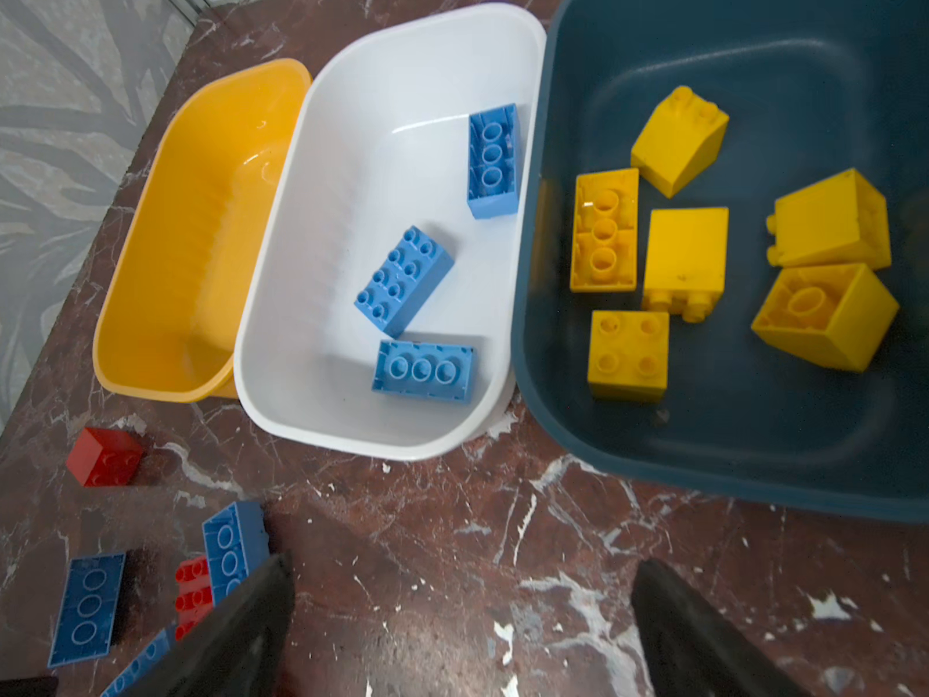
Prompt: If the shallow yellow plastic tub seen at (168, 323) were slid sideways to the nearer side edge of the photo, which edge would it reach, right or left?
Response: left

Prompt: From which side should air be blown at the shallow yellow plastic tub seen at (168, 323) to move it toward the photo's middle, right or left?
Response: left

